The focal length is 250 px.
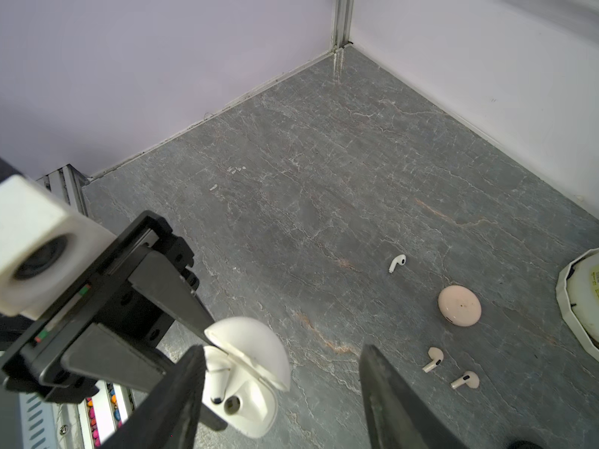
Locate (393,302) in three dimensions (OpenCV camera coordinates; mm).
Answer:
(133, 104, 377)

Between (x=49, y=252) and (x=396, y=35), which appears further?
(x=396, y=35)

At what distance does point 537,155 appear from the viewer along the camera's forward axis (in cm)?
47.2

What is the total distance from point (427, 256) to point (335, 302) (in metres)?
0.158

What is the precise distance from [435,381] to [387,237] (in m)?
0.187

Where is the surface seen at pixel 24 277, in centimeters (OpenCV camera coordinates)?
(-9.1, 1.6, 7.7)

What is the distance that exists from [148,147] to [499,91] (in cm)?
70.6

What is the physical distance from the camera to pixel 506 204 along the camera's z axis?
1.448 feet

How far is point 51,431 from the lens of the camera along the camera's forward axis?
31.3cm

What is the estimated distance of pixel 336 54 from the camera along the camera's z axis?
63.7 centimetres

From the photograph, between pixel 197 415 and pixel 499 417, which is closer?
pixel 197 415

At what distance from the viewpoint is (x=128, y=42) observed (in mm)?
407

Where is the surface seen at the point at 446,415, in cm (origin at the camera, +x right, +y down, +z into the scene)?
(17.3, 21.2, 32.1)

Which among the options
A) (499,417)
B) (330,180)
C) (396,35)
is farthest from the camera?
(396,35)

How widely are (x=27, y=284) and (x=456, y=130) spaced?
619 mm

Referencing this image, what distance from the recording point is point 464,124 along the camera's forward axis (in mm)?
519

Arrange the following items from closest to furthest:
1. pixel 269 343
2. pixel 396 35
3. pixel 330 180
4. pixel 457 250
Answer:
pixel 269 343, pixel 457 250, pixel 330 180, pixel 396 35

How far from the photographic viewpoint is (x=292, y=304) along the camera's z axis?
0.377 metres

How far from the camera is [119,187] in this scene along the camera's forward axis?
47.7 centimetres

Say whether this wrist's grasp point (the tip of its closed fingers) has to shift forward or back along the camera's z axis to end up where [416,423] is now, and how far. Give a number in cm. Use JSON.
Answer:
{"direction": "back", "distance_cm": 3.2}

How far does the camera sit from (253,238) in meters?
0.424

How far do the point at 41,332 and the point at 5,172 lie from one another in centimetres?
8.9

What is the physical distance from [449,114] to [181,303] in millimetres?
597

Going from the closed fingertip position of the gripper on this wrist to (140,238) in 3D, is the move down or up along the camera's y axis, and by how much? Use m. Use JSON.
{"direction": "up", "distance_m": 0.039}

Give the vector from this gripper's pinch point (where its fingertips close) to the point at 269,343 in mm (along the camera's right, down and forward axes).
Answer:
(-6, 5, 23)

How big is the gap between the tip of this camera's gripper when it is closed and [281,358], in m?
0.025
